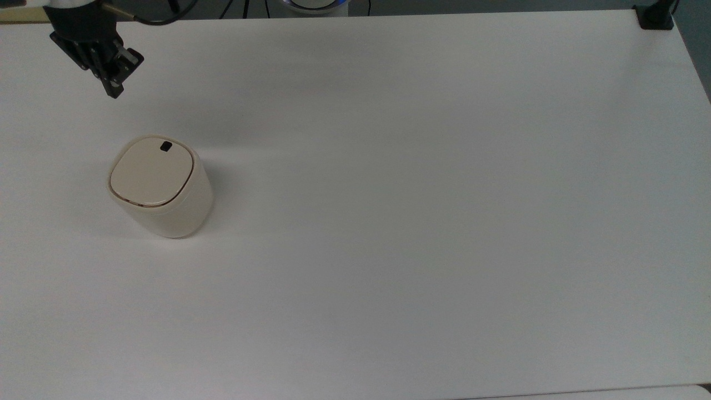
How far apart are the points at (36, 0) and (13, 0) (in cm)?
2.3
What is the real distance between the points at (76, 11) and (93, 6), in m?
0.019
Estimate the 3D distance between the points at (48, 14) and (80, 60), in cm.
10.7
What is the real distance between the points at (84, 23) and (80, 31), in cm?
1.1
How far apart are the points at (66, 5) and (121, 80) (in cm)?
13.6
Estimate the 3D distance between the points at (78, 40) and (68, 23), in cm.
2.6
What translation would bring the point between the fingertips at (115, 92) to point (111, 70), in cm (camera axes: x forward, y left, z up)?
-4.5, -1.7, 2.0
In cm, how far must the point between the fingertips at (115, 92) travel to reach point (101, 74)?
5.2
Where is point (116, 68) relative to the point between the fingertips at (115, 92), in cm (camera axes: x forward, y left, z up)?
-4.3, -2.2, 2.4
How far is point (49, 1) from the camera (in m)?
0.534
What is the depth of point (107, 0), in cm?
58.0
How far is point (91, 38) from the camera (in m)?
0.590
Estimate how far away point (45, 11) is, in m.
0.563
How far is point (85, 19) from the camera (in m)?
0.568
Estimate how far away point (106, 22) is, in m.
0.592
